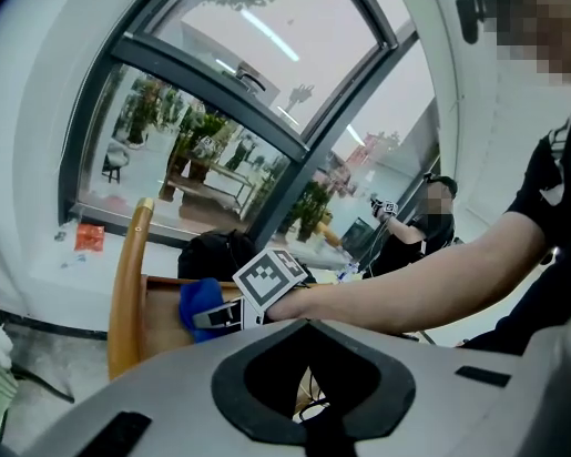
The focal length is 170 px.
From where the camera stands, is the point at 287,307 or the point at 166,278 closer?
the point at 287,307

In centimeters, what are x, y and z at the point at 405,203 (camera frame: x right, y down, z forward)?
(150.2, -34.0, 180.7)

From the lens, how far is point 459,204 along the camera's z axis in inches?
87.77

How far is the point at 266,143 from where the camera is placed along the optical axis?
2.465 feet

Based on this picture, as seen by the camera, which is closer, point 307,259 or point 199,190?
point 199,190

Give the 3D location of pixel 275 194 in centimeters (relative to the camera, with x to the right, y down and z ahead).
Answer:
(-5.3, -17.5, 86.2)

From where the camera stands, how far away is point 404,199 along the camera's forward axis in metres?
1.812

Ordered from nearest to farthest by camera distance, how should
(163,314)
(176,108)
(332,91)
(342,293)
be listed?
1. (342,293)
2. (163,314)
3. (176,108)
4. (332,91)

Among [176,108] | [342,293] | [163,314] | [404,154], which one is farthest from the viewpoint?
[404,154]

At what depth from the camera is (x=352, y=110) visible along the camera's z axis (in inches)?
26.92

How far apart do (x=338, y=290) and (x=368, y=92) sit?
0.948m

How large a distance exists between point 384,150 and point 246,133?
1.107 metres

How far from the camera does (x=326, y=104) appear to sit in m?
0.698

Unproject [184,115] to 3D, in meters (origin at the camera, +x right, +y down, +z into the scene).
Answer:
(-0.411, -0.452, 0.565)

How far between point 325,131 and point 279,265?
742 millimetres

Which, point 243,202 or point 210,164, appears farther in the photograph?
point 243,202

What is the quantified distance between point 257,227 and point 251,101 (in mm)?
590

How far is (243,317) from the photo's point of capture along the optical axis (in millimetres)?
204

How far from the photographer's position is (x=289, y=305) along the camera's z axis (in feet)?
0.658

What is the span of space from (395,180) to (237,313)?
190.0cm

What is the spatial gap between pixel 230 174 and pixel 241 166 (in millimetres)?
64

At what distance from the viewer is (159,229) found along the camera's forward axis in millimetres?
691

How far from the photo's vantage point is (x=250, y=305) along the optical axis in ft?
0.678
